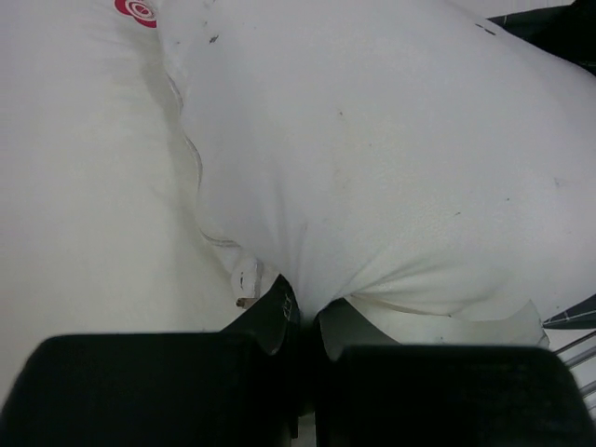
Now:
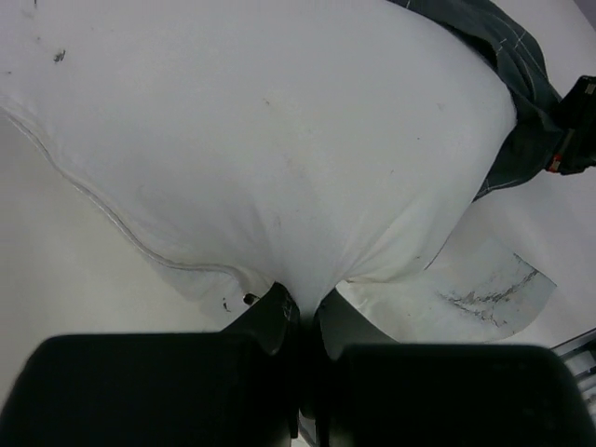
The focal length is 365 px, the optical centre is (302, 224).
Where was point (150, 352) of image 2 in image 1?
on the gripper
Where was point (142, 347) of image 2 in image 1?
on the gripper
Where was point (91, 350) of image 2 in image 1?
on the gripper
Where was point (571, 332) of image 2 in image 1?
out of view
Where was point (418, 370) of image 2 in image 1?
on the gripper
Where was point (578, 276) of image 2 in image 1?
out of view
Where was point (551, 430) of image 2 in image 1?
on the gripper
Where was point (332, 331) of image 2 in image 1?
on the gripper
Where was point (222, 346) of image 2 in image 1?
on the gripper
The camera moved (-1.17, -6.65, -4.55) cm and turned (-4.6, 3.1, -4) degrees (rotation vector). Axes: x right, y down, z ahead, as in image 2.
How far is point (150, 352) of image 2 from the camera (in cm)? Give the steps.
Same point in image 1: it moves with the camera, so can't triangulate
Depth ~ 3.4 cm
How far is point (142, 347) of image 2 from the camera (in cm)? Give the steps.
Same point in image 1: it moves with the camera, so can't triangulate
Depth ~ 3.4 cm
